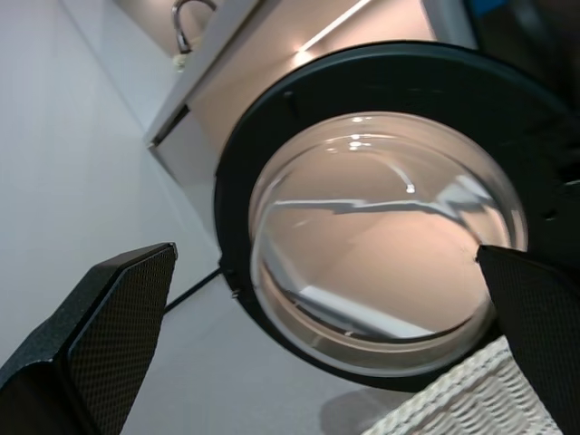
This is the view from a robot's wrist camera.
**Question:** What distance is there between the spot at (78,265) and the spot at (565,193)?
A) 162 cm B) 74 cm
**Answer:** A

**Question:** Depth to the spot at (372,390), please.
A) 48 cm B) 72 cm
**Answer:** B

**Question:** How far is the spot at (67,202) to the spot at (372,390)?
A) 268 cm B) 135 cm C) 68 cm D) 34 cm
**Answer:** B

